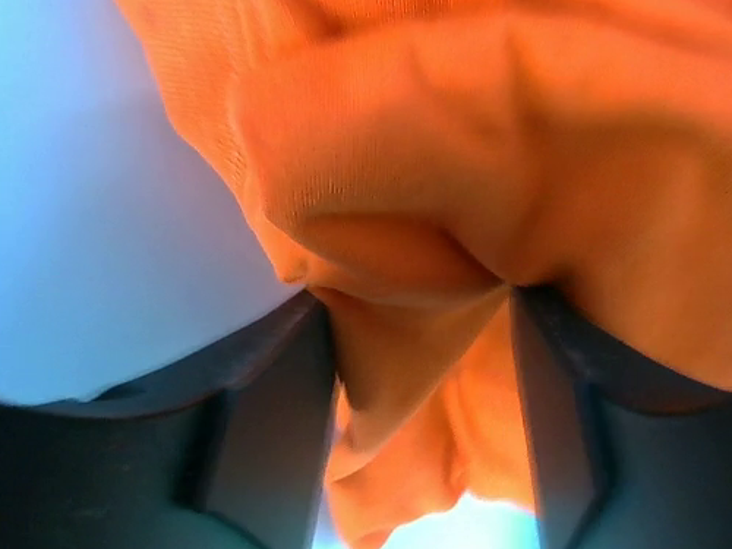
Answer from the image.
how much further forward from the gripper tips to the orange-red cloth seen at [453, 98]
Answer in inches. 0.3 inches.
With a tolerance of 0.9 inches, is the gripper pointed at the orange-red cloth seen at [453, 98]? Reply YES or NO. NO.
